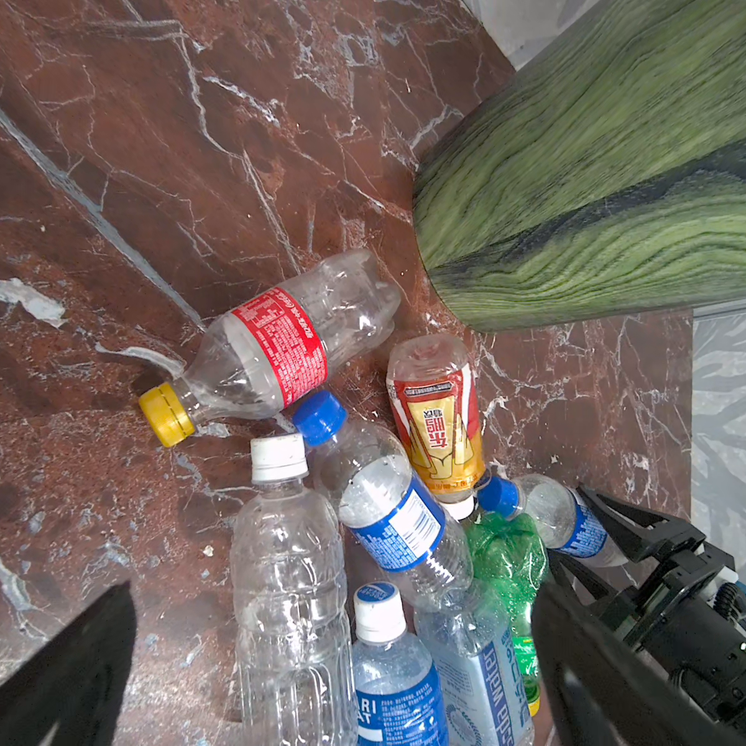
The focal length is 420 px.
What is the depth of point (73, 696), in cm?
7.4
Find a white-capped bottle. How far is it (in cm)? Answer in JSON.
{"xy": [286, 545], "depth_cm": 21.1}
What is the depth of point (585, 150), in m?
0.25
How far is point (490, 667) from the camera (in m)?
0.28
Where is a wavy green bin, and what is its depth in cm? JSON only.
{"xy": [659, 174], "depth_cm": 22.7}
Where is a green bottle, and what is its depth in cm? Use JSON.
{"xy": [506, 547], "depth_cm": 31.8}
